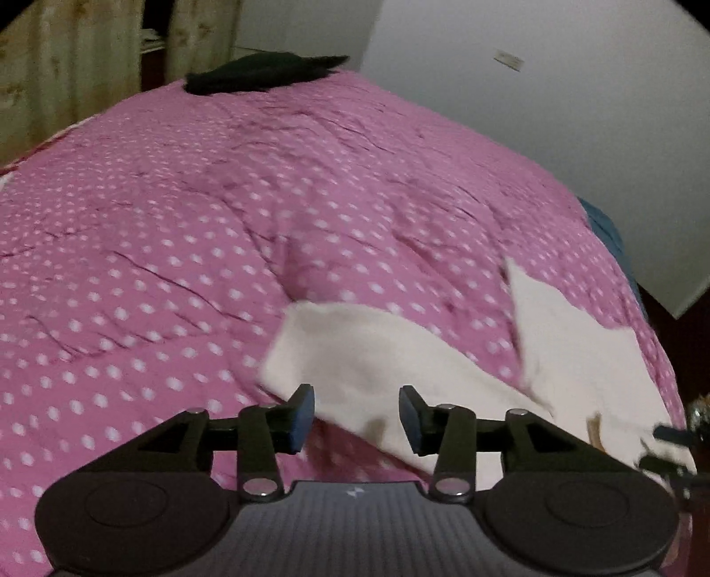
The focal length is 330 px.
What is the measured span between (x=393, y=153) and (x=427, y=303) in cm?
43.8

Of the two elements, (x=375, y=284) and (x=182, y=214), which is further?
(x=182, y=214)

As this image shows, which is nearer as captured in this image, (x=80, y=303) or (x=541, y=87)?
(x=80, y=303)

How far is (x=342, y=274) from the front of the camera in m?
0.262

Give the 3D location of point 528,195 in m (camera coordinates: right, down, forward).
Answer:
(0.452, -0.310, 0.749)

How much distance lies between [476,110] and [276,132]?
70.91 inches

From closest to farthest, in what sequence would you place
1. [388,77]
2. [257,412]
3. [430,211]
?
[257,412], [430,211], [388,77]

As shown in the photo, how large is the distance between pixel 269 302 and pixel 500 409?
0.206 m

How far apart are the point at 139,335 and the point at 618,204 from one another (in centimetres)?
262.4

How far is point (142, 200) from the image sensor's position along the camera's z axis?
1.359 ft

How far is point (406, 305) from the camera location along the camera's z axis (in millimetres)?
252

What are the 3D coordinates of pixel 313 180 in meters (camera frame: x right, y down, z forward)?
(-0.051, -0.151, 0.356)

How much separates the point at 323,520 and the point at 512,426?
63mm

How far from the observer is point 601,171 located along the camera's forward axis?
1.622 m

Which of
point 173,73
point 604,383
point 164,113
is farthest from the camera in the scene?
point 173,73

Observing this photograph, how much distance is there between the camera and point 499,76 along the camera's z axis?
4.918 feet

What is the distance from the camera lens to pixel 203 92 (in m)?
0.765

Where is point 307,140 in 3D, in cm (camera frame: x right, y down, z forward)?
(-7.9, -27.3, 46.7)

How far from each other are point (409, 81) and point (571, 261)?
6.285ft

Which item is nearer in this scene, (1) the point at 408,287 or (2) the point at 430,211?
(1) the point at 408,287

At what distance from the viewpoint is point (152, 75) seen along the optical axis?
122.1cm

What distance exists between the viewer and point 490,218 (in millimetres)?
473

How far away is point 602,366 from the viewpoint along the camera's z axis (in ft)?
1.035
